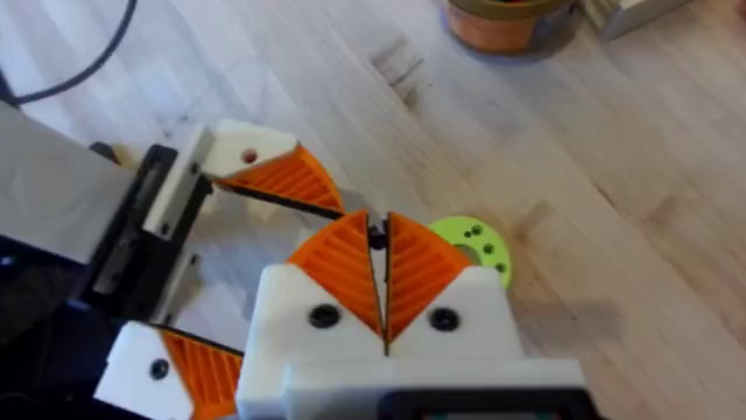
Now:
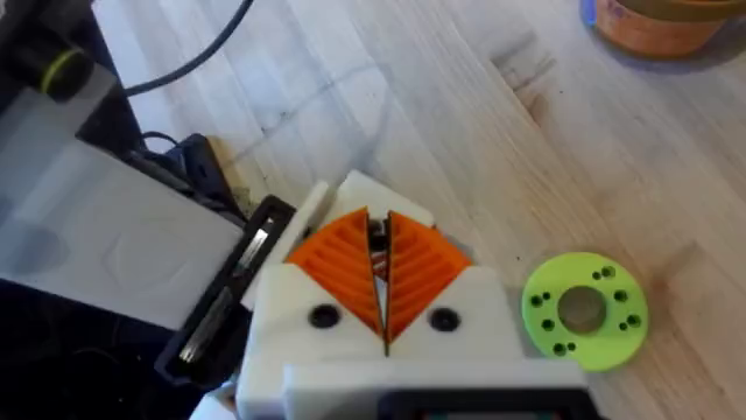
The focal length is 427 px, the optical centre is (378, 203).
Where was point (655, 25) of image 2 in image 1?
[488, 22]
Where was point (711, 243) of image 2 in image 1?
[555, 199]
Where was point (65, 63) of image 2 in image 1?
moved
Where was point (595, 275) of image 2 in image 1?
[466, 234]
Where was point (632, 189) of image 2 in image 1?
[492, 161]
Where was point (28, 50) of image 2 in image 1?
out of view
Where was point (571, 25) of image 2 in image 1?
[434, 29]
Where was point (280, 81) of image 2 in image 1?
[180, 89]
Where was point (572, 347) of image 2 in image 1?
hidden
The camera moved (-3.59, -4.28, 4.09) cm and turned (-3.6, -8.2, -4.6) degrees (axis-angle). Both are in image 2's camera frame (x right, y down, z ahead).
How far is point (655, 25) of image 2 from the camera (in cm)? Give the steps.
Match in image 1: (488, 22)
Lens distortion: small
With the camera's turn undone = (488, 22) rotated by (3.6, 8.2, 4.6) degrees = (577, -8)
Parallax in x = 577 - 655 = -78 px
Pixels from centre = 577 - 378 = 199 px
Depth = (focal length · move right - pixels from centre · move ahead) / parallax = (427 · (-3.59) - 199 · 4.09) / (-78) = (-1532.93 - 813.91) / (-78) = -2346.84 / (-78) = 30.1 cm
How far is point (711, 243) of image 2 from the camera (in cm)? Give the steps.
Match in image 1: (555, 199)
Lens distortion: small
With the camera's turn undone = (555, 199) rotated by (3.6, 8.2, 4.6) degrees = (633, 189)
Parallax in x = 633 - 711 = -78 px
Pixels from centre = 633 - 378 = 255 px
Depth = (focal length · move right - pixels from centre · move ahead) / parallax = (427 · (-3.59) - 255 · 4.09) / (-78) = (-1532.93 - 1042.95) / (-78) = -2575.88 / (-78) = 33.0 cm
